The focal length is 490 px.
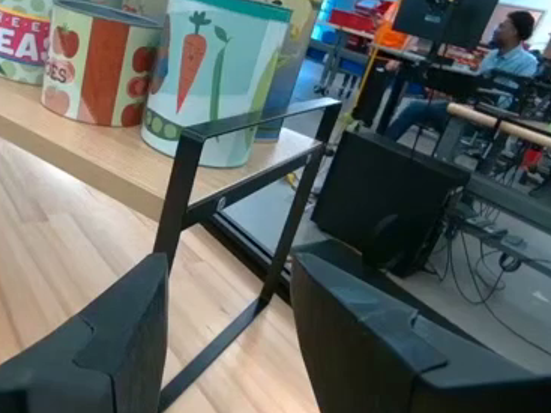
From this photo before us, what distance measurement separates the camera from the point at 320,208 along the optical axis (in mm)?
2973

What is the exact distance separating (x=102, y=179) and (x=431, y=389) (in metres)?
0.18

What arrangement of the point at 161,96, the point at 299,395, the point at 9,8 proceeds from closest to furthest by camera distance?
1. the point at 161,96
2. the point at 9,8
3. the point at 299,395

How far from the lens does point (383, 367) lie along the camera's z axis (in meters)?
0.07

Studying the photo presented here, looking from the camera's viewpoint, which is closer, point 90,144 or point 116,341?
point 116,341

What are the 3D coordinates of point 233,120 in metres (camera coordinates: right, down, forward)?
(-0.021, -0.042, 0.240)

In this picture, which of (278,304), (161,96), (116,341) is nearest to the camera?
(116,341)

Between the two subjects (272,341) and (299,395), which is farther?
(272,341)

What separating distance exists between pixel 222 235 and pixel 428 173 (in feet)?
7.62

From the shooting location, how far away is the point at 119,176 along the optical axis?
0.20 metres

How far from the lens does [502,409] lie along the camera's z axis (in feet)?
0.17

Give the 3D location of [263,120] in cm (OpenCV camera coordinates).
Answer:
(-0.7, -4.5, 25.8)

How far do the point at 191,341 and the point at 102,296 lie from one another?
28.1 centimetres

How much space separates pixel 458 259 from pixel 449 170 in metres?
0.82

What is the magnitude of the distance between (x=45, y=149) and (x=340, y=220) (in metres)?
2.76

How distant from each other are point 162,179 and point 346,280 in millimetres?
144

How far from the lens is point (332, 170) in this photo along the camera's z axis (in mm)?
2902

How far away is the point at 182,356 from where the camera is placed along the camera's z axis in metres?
0.33

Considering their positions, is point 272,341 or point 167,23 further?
point 272,341

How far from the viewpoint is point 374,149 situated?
276.1 centimetres

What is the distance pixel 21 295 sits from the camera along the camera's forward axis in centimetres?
32.1

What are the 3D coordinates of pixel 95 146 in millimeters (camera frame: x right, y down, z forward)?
(-89, -30, 228)

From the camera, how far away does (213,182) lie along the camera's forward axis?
23.9 cm
